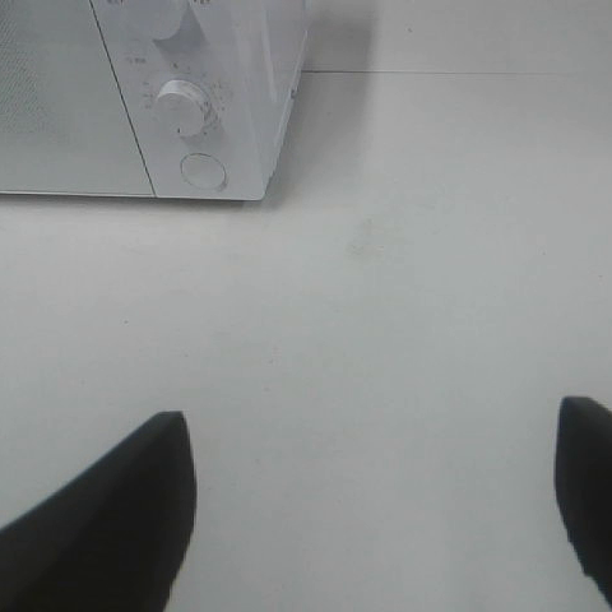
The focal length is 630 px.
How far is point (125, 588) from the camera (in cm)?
10.0
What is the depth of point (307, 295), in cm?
48.2
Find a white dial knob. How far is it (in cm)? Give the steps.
Position in the image: (182, 107)
Edge pixels: (166, 124), (200, 89)
Size in the image = √((200 - 166)² + (124 - 89)²) = 49 px
True size ≈ 3.6 cm
Distance = focal length × true size / size in the image = 630 × 3.6 / 49 = 46.3 cm
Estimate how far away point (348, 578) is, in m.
0.342
